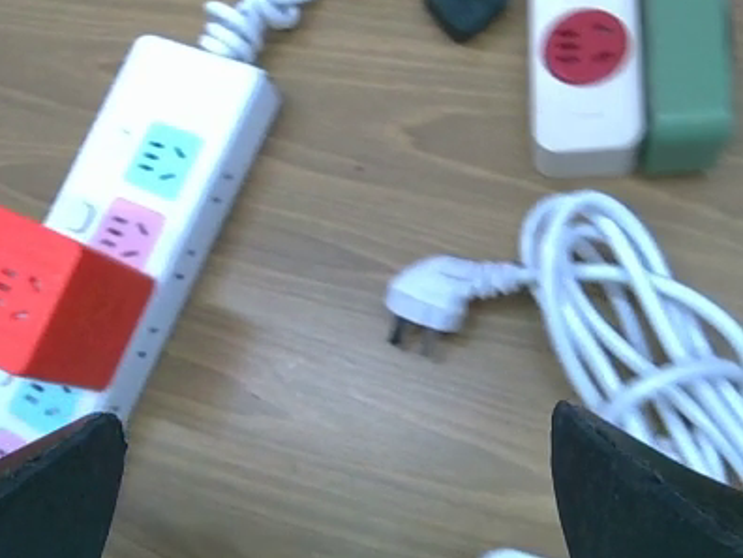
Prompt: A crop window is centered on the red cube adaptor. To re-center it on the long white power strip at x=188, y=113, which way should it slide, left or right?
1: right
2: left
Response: 1

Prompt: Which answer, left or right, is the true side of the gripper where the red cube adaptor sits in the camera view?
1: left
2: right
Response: 1

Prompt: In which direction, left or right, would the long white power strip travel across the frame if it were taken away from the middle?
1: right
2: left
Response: 2

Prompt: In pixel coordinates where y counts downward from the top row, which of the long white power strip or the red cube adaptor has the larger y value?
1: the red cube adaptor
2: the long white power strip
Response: 1

